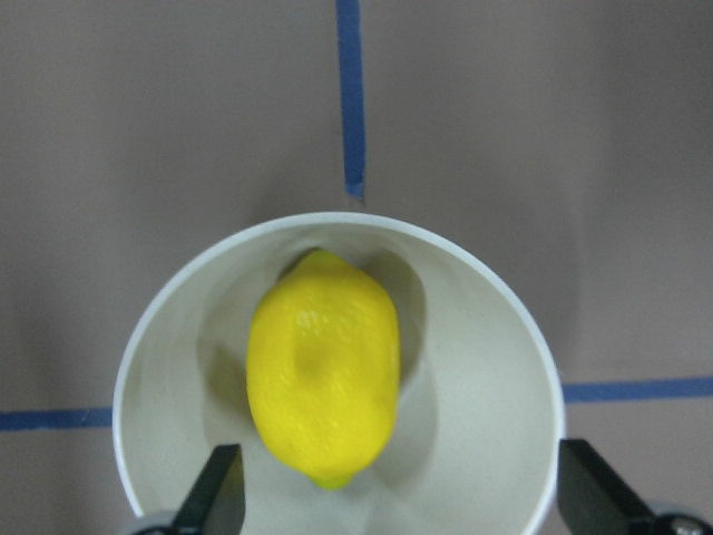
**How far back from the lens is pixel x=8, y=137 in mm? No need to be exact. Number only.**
234

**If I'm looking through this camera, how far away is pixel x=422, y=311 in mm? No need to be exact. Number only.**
227

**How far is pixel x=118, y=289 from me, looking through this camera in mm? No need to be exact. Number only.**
242

